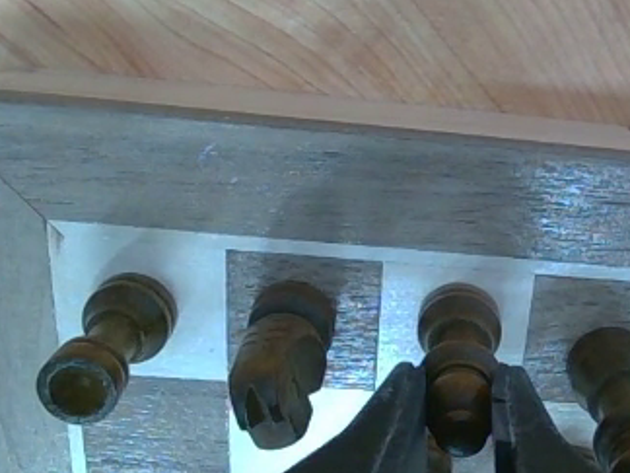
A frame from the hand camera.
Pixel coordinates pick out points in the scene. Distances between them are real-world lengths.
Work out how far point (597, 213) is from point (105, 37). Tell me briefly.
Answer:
Around 0.106 m.
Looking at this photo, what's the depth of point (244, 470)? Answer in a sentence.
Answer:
The camera is 0.189 m from point (244, 470).
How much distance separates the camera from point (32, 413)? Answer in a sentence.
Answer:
It's about 0.189 m away.
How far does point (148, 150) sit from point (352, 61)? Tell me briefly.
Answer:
Approximately 0.045 m.
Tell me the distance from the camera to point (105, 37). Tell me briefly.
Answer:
Around 0.184 m.
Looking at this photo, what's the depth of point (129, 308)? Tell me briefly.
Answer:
Somewhere near 0.168 m.
